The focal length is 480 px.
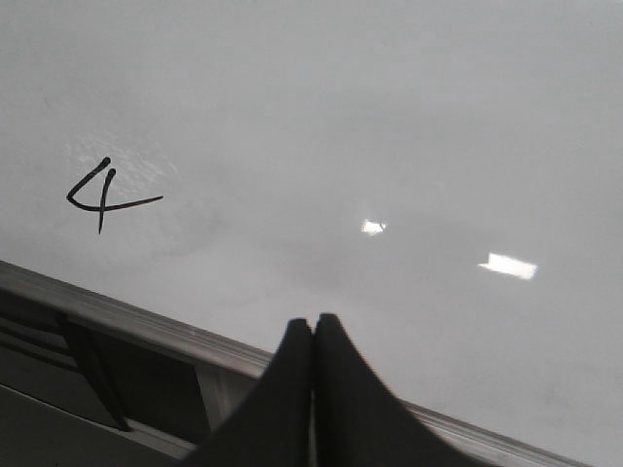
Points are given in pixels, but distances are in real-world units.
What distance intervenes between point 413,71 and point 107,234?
22.9 cm

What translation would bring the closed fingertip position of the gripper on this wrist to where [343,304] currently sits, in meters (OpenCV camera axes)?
(0.017, 0.019, 0.184)

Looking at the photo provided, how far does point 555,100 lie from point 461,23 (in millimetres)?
67

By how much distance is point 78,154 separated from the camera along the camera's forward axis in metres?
0.331

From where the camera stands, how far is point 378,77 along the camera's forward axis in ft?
0.929

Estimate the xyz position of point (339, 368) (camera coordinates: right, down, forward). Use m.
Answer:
(0.004, 0.027, 0.088)

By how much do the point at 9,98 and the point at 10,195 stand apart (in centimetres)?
6.8

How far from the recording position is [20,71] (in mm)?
336

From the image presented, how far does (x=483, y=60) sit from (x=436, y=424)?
8.51 inches

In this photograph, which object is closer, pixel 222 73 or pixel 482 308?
pixel 482 308

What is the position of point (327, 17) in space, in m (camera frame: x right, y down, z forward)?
(0.007, -0.123, 0.286)

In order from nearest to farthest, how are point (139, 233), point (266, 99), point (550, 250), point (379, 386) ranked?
1. point (379, 386)
2. point (550, 250)
3. point (266, 99)
4. point (139, 233)

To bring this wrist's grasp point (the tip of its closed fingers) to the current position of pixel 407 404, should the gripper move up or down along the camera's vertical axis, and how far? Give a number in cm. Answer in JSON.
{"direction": "down", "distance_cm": 8.0}

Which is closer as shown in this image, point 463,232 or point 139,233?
point 463,232

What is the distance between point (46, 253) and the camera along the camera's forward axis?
0.343 metres

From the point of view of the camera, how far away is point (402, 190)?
28.6 cm

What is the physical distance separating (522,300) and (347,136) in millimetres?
140

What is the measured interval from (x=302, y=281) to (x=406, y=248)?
69 millimetres

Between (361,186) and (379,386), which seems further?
(361,186)

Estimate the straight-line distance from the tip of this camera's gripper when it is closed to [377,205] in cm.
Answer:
18.2

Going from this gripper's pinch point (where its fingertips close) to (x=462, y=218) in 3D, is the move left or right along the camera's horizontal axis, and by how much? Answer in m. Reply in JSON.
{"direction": "right", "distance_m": 0.086}

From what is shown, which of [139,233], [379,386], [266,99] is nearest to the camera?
[379,386]

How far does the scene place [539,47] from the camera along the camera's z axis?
26.3 cm

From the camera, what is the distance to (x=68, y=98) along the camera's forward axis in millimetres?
329

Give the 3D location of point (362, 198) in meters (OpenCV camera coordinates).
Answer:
(0.029, -0.015, 0.292)

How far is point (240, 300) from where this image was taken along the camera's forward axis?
0.315 metres

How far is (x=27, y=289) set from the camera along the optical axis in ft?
1.126
